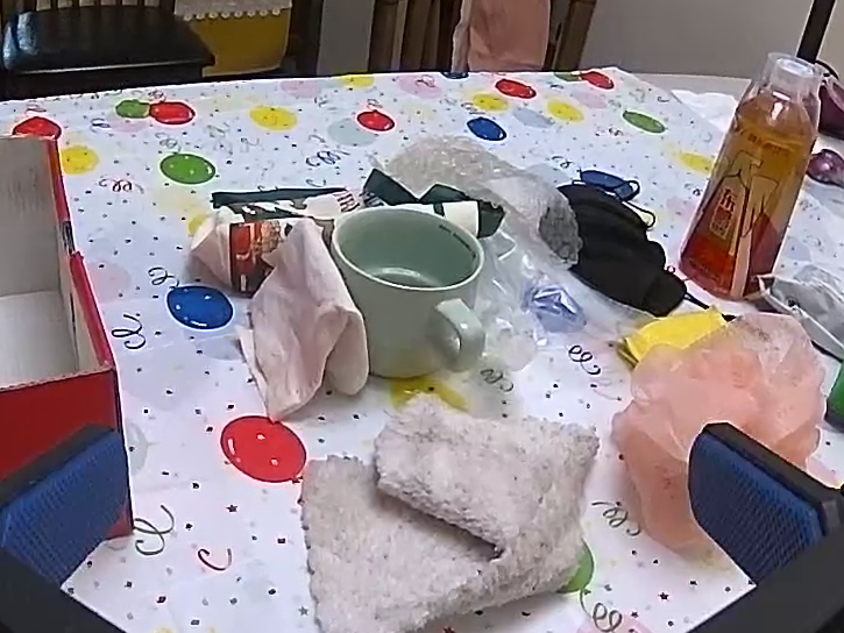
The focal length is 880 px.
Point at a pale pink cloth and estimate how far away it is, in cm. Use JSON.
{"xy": [499, 33], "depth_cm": 141.6}
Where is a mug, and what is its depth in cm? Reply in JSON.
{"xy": [422, 306], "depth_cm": 45.9}
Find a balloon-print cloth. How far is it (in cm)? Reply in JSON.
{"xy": [208, 578], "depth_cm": 36.1}
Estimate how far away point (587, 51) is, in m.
1.528
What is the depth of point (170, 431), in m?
0.436
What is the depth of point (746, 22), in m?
1.207
